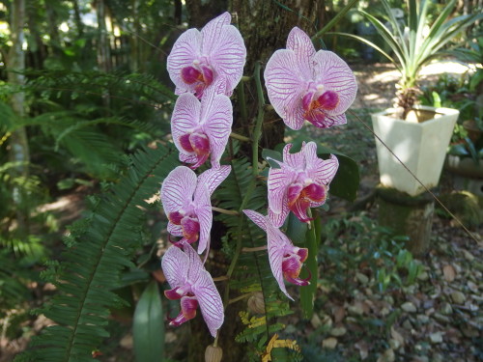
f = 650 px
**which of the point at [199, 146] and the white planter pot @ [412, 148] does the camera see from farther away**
The white planter pot @ [412, 148] is farther.

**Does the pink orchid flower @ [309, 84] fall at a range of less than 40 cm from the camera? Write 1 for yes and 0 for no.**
0

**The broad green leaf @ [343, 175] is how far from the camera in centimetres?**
82.0 cm, roughly.

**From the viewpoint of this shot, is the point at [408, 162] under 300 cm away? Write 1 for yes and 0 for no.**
1

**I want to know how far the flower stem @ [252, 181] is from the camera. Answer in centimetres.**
Its depth is about 67.7 cm.

